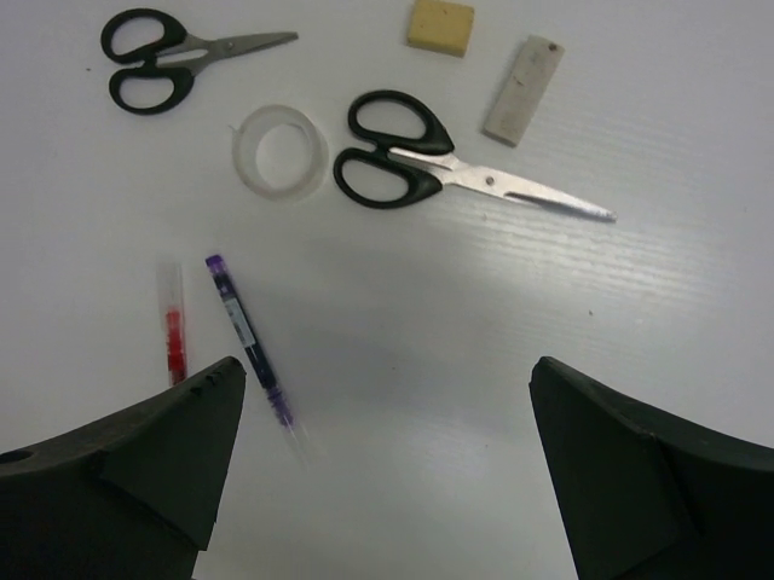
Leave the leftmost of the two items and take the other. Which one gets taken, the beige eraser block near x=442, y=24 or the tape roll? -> the beige eraser block
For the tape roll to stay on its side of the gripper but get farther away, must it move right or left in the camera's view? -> left
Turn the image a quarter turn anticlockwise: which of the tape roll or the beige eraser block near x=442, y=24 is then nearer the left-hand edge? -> the beige eraser block
